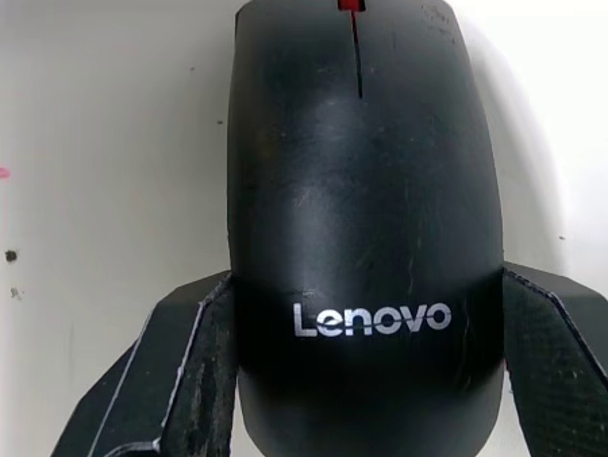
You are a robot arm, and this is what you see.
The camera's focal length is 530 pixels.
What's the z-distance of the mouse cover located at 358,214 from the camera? 8.7 cm.
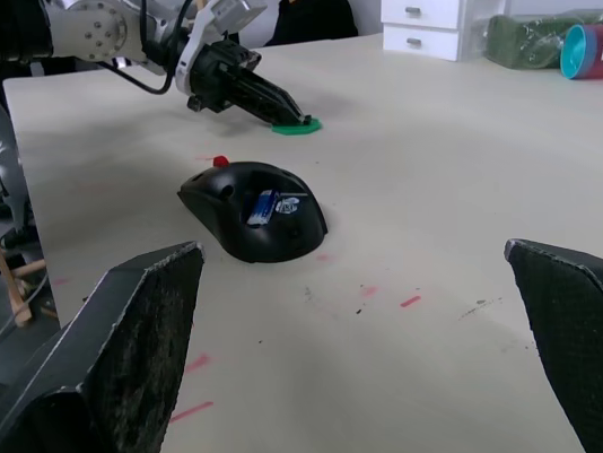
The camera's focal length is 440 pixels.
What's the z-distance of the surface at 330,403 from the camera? 15.1 cm.
